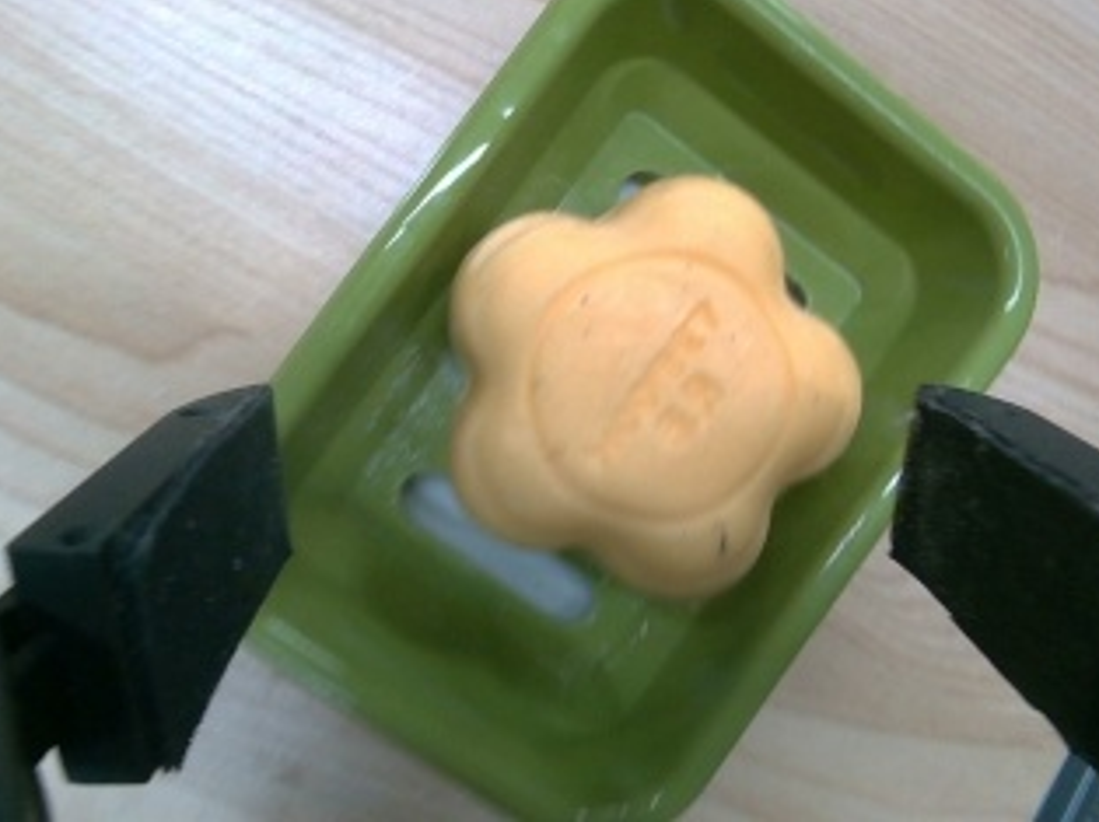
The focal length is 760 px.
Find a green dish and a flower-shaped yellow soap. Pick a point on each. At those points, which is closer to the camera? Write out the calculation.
Green dish: at (666, 78), depth ≈ 13.6 cm
Flower-shaped yellow soap: at (659, 400), depth ≈ 10.7 cm
Comparison: 10.7 < 13.6
Closer: flower-shaped yellow soap
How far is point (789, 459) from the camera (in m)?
0.112
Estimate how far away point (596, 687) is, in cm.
14.6
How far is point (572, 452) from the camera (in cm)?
10.7
